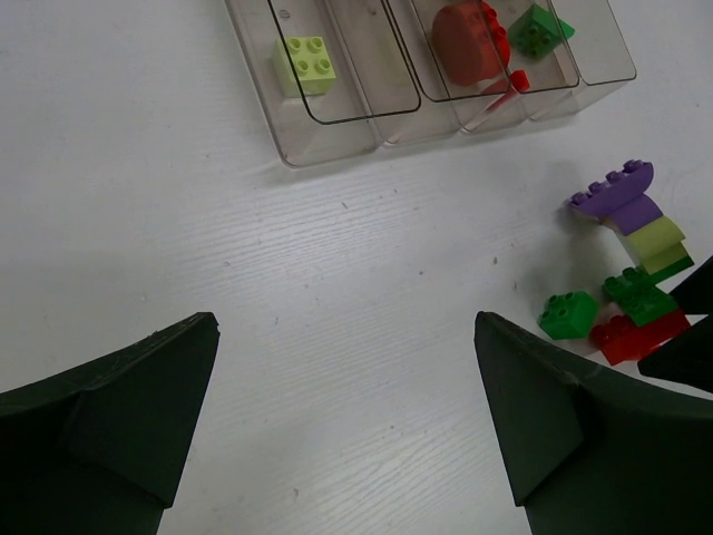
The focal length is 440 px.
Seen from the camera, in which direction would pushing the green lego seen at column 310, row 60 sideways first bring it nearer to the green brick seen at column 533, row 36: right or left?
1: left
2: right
2
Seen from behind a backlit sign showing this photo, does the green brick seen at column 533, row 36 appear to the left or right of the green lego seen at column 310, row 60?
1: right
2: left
2
